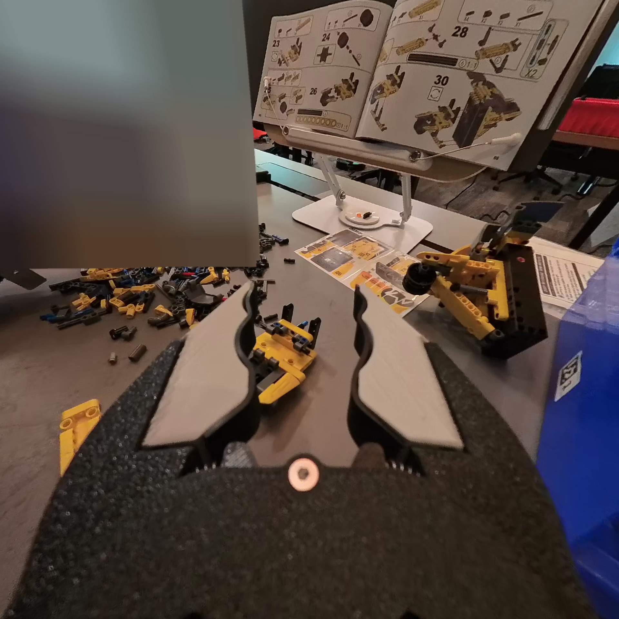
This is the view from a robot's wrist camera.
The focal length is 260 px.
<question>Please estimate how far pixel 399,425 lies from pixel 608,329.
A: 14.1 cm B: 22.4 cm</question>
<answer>B: 22.4 cm</answer>
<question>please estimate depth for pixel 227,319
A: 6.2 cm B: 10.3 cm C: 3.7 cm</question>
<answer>B: 10.3 cm</answer>
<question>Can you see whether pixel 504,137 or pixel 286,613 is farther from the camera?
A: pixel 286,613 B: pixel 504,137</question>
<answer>B: pixel 504,137</answer>
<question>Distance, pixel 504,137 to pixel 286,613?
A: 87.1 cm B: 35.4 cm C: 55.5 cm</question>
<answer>B: 35.4 cm</answer>
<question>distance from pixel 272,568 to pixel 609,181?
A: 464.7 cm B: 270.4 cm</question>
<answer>A: 464.7 cm</answer>
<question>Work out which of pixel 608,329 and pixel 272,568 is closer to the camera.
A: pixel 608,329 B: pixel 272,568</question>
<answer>B: pixel 272,568</answer>
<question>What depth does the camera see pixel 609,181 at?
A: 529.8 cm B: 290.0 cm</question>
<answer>B: 290.0 cm</answer>
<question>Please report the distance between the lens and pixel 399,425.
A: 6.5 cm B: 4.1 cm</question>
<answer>A: 6.5 cm</answer>
